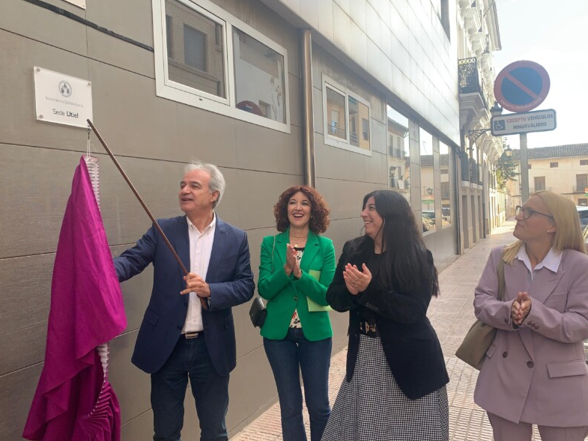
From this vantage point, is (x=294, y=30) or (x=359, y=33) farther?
(x=359, y=33)

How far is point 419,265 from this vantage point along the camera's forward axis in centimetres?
265

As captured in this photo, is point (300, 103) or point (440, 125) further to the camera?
point (440, 125)

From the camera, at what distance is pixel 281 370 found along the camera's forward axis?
122 inches

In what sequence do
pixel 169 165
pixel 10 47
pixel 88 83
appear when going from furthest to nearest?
pixel 169 165, pixel 88 83, pixel 10 47

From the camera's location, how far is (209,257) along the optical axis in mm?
2810

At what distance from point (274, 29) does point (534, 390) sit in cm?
402

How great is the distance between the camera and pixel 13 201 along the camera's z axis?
2.29m

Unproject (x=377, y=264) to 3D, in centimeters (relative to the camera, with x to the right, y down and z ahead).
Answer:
(46, 24, 273)

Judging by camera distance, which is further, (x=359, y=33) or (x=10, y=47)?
(x=359, y=33)

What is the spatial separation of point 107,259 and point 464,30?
2507cm

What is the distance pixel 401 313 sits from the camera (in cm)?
256

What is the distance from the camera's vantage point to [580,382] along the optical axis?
7.97 feet

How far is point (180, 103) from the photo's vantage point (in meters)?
3.53

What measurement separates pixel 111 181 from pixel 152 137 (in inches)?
18.5

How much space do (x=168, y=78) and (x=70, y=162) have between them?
111cm

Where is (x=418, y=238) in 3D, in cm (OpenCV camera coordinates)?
(69, 10, 274)

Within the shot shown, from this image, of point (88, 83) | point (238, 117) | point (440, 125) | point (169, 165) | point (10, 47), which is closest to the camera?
point (10, 47)

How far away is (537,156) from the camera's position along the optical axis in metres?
78.4

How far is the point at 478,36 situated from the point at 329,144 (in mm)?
24867

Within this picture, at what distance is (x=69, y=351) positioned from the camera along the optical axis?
206cm

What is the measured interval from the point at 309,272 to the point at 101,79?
171 cm

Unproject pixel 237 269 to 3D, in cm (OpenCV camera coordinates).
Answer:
(-33, 28, 288)
